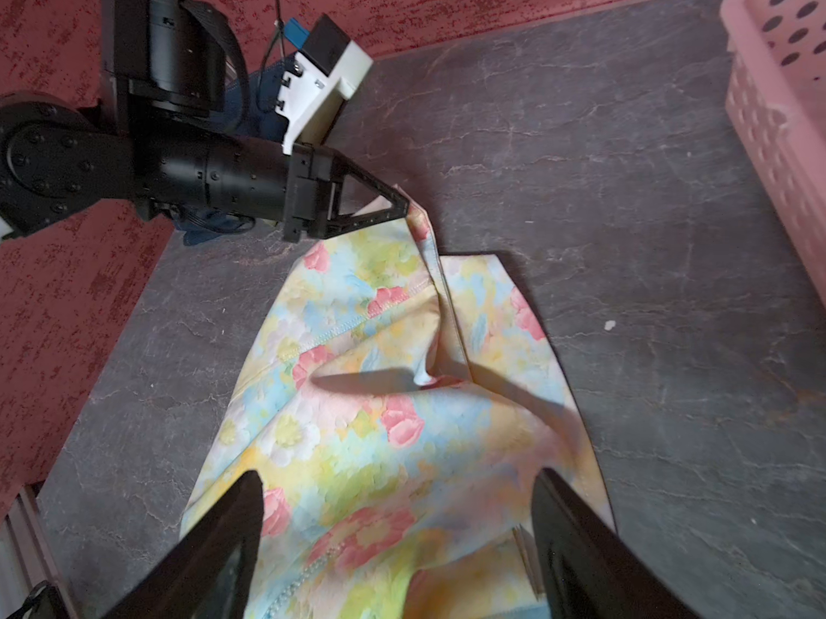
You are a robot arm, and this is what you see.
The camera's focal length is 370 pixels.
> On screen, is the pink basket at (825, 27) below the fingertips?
No.
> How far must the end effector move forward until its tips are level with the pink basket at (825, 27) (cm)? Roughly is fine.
Approximately 19 cm.
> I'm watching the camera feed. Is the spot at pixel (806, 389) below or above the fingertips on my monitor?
In the picture, the spot at pixel (806, 389) is above the fingertips.
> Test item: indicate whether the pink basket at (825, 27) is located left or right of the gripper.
From what I can see, right.
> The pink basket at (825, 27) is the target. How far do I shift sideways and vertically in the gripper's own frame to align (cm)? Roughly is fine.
Move the gripper 25 cm to the right and 12 cm up.
